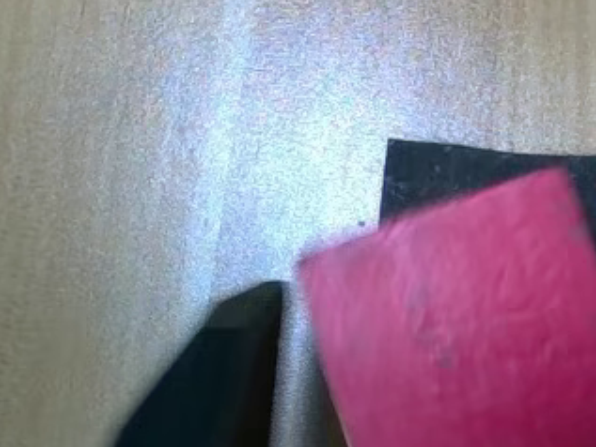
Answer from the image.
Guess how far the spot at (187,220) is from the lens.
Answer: About 15.2 centimetres.
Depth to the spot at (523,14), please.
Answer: About 14.8 centimetres.
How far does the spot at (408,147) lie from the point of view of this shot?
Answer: About 14.7 centimetres.
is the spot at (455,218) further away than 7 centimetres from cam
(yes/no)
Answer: Yes.
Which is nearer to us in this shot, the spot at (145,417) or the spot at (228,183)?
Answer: The spot at (145,417).
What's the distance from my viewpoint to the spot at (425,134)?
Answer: About 14.7 centimetres.
